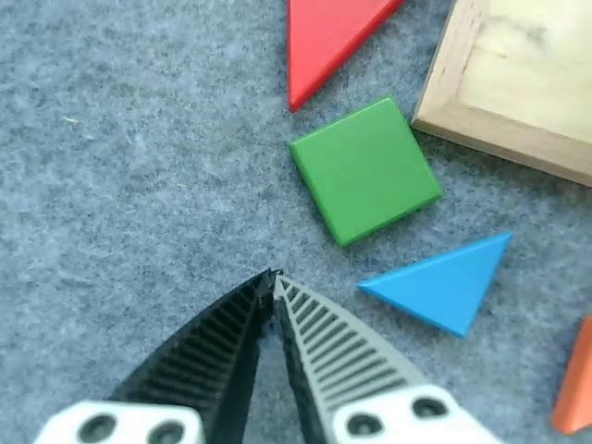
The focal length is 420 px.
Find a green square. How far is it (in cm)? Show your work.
Pixel: (365, 169)
Opposite edges: (312, 196), (417, 144)
Size in the image = √((417 − 312)² + (196 − 144)²) = 117 px
True size ≈ 3.5 cm
Distance = focal length × true size ÷ size in the image = 420 × 3.5 ÷ 117 = 12.6 cm
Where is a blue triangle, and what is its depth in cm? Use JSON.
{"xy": [443, 281], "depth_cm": 12.3}
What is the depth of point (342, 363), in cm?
8.9
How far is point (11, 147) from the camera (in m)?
0.142
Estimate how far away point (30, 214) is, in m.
0.140
